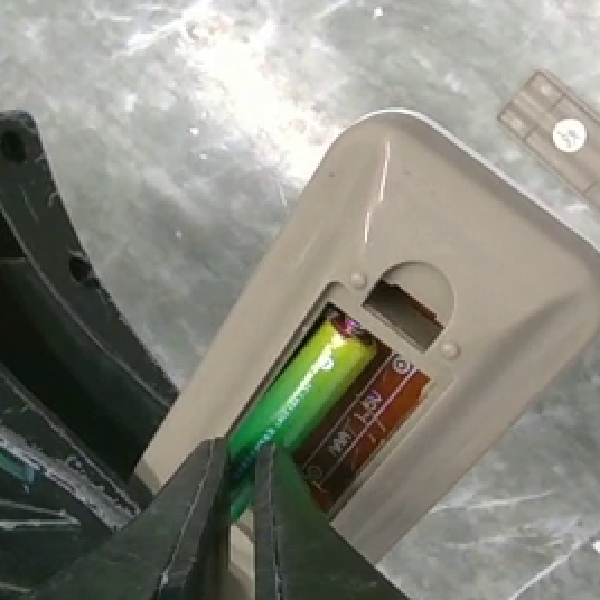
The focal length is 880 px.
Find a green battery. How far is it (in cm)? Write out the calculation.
Position in the image: (325, 368)
Edges: (262, 394), (310, 434)
Apparent span = √((310 - 262)² + (434 - 394)²) = 62 px
Real span ≈ 1.1 cm
Depth = focal length × real span / apparent span = 880 × 1.1 / 62 = 15.6 cm
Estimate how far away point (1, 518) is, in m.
0.181
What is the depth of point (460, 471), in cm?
14.3
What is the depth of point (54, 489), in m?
0.175
